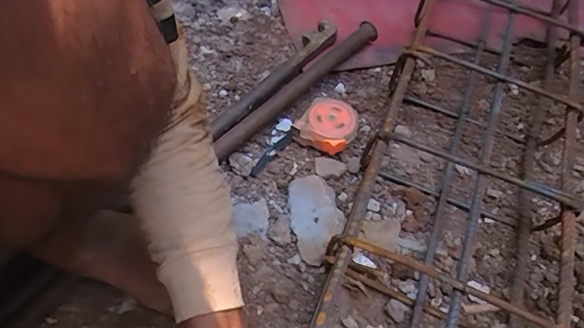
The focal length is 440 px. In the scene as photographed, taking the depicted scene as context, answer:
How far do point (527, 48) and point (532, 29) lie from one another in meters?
0.039

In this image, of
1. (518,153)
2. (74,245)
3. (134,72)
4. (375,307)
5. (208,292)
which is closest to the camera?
(134,72)

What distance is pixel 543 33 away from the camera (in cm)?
74.8

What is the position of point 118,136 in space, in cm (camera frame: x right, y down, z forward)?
(-6.3, -1.0, 16.2)

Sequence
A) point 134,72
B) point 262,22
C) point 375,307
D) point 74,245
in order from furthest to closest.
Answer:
point 262,22 → point 375,307 → point 74,245 → point 134,72

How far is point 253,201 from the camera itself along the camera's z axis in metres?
0.590

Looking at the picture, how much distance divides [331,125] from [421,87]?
18.6 centimetres

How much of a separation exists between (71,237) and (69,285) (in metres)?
0.080

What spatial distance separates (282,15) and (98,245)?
54.5 centimetres

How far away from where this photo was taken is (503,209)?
0.603m

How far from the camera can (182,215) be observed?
0.364 m

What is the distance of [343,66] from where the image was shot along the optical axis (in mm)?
736

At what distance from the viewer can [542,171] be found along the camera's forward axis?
2.115 ft

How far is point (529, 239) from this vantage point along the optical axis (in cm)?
58.0

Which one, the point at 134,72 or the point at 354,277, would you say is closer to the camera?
the point at 134,72

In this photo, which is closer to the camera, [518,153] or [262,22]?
[518,153]

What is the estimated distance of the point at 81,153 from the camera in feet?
0.502

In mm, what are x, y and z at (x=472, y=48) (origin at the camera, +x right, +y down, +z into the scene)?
(314, -202, 774)

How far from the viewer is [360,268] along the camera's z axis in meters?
0.528

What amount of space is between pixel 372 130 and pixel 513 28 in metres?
0.361

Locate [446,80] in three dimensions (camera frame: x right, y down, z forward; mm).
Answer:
(251, -136, 724)

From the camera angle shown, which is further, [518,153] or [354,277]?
[518,153]

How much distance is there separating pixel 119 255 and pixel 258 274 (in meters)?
0.162
